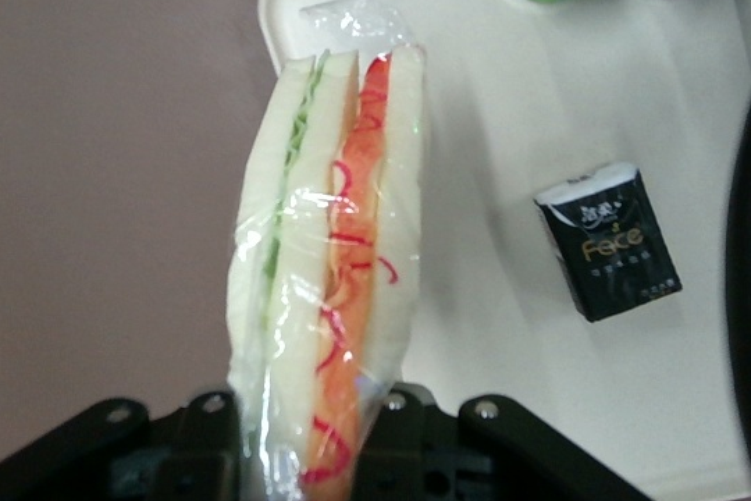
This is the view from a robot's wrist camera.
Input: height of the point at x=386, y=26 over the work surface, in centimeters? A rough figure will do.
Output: 11 cm
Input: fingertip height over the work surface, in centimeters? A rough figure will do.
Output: 17 cm
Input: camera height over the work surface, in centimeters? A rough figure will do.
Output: 31 cm
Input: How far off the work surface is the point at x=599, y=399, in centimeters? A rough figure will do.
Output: 0 cm
